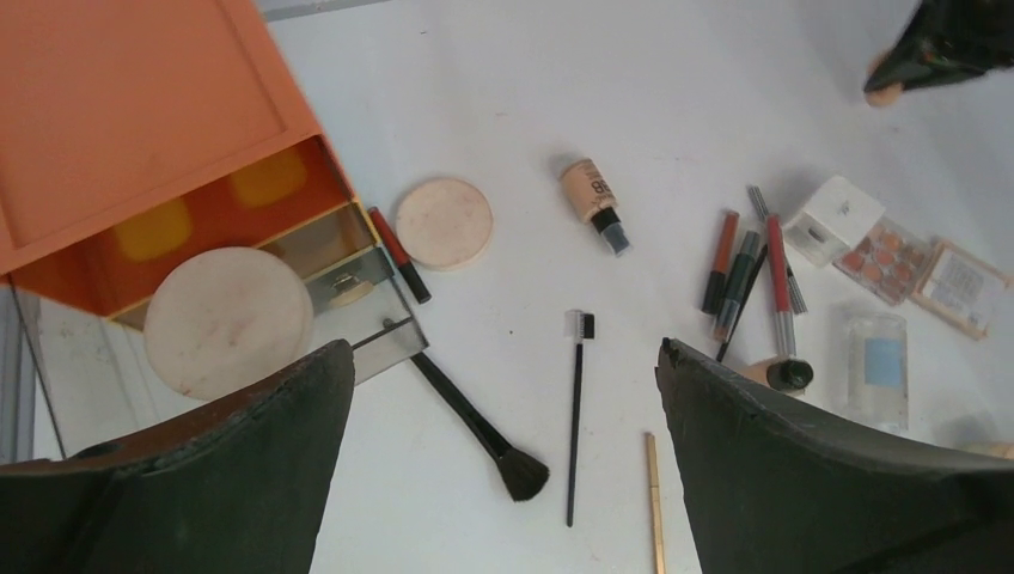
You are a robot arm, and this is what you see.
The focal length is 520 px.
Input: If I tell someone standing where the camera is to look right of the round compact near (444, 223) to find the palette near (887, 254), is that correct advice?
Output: yes
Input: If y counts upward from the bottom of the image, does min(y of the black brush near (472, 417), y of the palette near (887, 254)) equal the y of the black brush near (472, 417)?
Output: yes
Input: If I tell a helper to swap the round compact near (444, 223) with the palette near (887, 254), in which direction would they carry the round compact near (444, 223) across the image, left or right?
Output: right
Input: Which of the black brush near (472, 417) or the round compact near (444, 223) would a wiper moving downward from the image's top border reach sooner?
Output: the round compact
